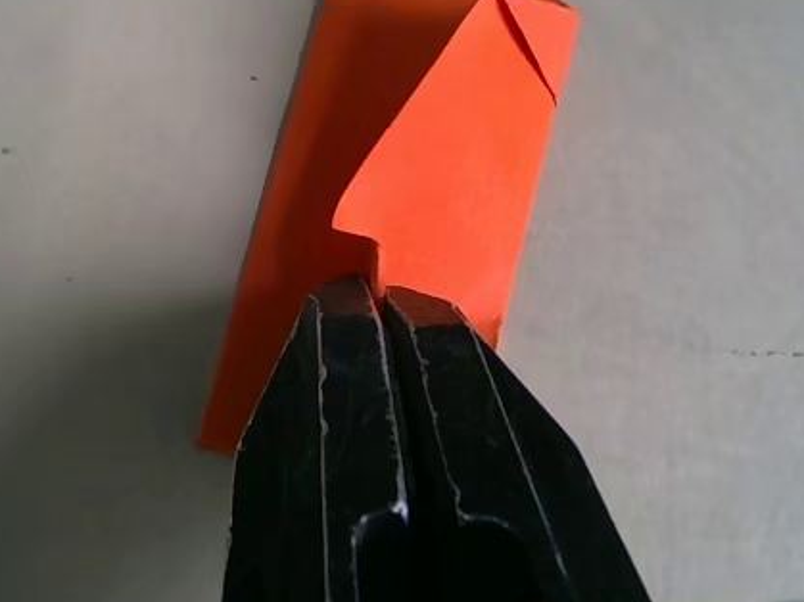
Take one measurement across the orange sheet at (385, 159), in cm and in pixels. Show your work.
True span ≈ 4.3 cm
Edge pixels: (283, 130), (531, 201)
Span in the image = √((531 - 283)² + (201 - 130)²) = 258 px
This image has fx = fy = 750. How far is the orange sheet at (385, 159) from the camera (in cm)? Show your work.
Distance = focal length · true span / span in the image = 750 · 4.3 / 258 = 12.5 cm
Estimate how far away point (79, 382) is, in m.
0.085
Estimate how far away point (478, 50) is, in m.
0.125
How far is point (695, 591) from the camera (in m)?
0.103
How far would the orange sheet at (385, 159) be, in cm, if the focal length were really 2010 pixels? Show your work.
Distance = focal length · true span / span in the image = 2010 · 4.3 / 258 = 33.5 cm
